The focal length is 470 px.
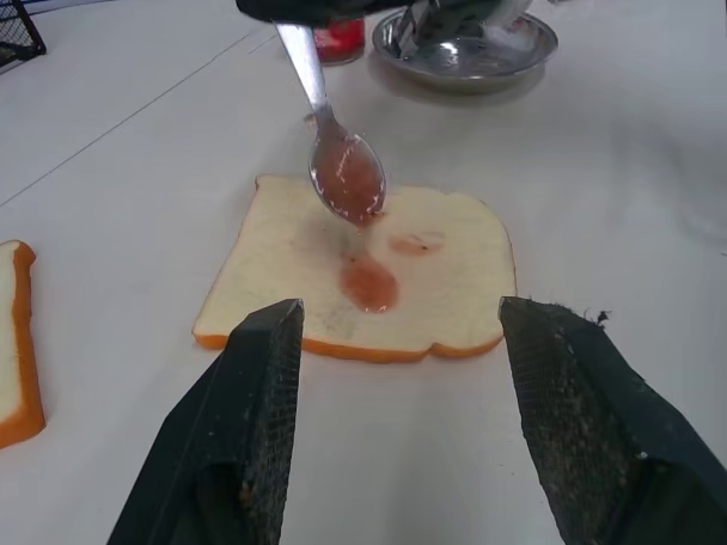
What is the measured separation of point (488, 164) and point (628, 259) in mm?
100

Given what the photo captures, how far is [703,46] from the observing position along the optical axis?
1.321 feet

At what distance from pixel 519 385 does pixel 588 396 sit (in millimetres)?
30

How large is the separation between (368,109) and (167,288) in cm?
19.6

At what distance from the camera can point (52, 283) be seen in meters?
0.24

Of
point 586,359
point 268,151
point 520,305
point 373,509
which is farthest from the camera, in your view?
point 268,151

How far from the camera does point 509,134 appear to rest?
0.32 metres

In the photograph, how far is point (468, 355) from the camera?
0.652ft

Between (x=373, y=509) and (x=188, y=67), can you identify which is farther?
(x=188, y=67)

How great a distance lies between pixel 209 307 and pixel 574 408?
17.5 cm

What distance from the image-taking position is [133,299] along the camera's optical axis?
0.23 m

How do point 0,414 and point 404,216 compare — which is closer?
point 0,414

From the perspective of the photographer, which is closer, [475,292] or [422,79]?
[475,292]

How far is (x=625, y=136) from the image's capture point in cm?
31.2

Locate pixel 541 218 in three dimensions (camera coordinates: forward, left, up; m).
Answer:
(0.261, -0.099, 0.030)

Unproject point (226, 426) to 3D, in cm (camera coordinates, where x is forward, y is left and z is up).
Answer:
(6.4, 1.8, -2.1)

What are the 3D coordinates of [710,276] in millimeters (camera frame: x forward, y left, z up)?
(230, -172, -2)

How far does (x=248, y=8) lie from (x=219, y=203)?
0.11 m

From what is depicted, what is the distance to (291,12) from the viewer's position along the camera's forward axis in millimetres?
192

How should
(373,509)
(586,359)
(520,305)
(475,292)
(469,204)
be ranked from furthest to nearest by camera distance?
(469,204), (475,292), (373,509), (520,305), (586,359)

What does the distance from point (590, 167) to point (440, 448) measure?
0.21 meters

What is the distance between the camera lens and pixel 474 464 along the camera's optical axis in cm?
17.1

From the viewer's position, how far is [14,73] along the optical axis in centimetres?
40.6
